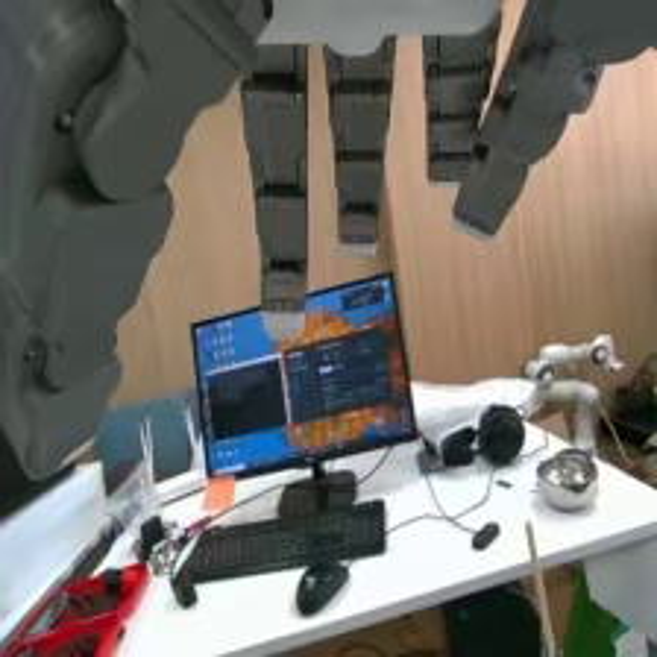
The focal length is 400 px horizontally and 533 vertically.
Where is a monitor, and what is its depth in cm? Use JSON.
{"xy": [335, 388], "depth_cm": 100.6}
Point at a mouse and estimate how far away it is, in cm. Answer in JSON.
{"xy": [321, 582], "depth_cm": 67.9}
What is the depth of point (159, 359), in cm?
253.4
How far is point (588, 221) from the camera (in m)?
2.62
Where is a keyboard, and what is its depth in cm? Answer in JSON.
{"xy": [353, 532], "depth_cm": 82.5}
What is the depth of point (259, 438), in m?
1.02
